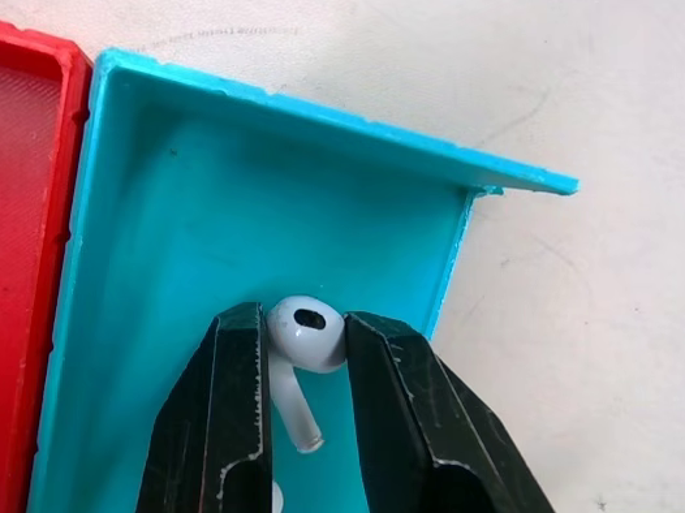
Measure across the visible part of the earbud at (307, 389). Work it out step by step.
Physical span ≈ 3.1 cm
Endpoints: (304, 295), (310, 451)
Span in pixels = √((310 − 304)² + (451 − 295)²) = 156 px
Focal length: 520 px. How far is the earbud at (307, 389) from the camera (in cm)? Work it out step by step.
Distance = focal length × physical span / span in pixels = 520 × 3.1 / 156 = 10.3 cm
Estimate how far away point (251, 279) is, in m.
0.110
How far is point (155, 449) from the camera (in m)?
0.063
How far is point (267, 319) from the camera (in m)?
0.096
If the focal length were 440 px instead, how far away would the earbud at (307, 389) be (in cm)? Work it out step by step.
Distance = focal length × physical span / span in pixels = 440 × 3.1 / 156 = 8.7 cm
